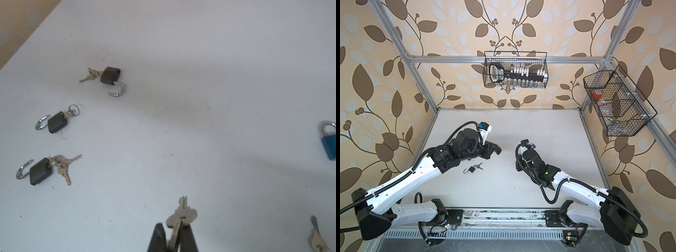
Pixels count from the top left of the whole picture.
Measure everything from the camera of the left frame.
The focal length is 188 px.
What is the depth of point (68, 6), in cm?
56.8
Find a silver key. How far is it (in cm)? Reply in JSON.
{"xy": [181, 213], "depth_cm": 9.6}
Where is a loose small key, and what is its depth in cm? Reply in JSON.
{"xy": [318, 242], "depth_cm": 17.9}
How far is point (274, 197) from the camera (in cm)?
20.6
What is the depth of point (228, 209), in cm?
21.2
